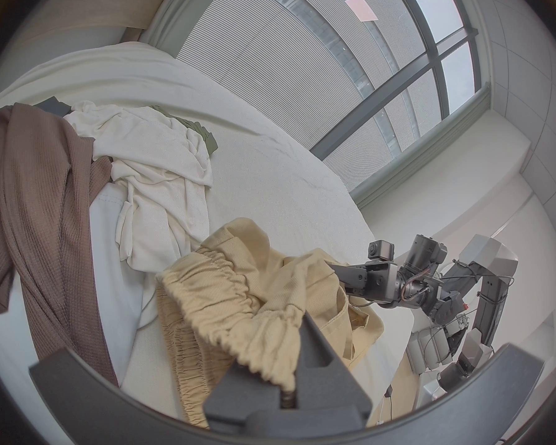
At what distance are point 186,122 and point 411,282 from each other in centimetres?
48.7

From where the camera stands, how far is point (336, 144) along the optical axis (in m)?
1.31

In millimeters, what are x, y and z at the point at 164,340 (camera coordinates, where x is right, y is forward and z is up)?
(-105, 109, -108)

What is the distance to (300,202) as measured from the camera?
479 mm

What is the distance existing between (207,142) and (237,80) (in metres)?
1.00

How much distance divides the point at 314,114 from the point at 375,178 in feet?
3.39

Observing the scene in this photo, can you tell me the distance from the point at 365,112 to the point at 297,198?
1.25m

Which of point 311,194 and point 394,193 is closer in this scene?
point 311,194

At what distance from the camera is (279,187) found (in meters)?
0.44

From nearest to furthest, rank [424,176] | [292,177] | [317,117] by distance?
[292,177], [317,117], [424,176]

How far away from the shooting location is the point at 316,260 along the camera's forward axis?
121 millimetres

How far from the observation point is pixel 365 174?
1681 millimetres

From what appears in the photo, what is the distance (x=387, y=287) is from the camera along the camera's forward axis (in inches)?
6.42

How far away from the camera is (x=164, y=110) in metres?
0.27

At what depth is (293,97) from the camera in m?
1.03

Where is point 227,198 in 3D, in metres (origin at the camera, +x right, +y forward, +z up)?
(-0.090, 0.279, 0.043)

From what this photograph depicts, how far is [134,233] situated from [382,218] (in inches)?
89.24

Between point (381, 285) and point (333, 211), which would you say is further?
point (333, 211)

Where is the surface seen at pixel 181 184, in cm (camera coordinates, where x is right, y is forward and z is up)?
(-12.1, 17.9, 4.7)

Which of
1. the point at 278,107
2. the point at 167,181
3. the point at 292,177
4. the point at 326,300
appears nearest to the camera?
the point at 326,300

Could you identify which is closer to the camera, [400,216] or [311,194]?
[311,194]

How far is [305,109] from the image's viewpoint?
44.35 inches

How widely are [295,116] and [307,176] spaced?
2.620ft
